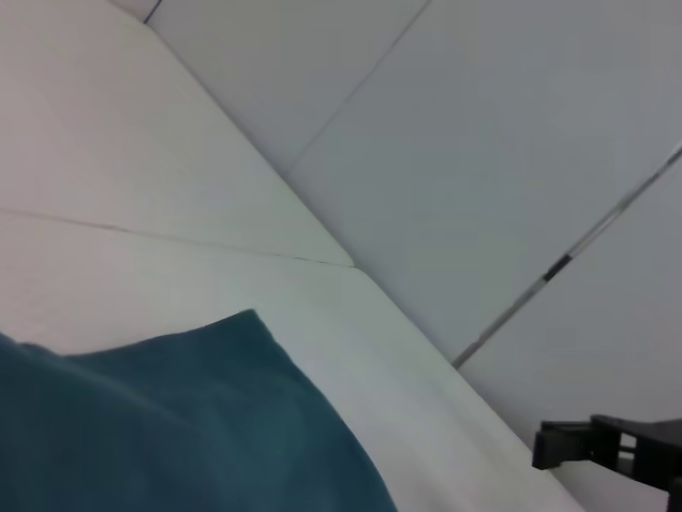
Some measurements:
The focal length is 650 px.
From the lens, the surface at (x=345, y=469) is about 44.7 centimeters away.
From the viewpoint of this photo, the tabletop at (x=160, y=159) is 67.3 centimeters away.
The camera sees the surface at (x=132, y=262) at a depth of 47.6 centimeters.
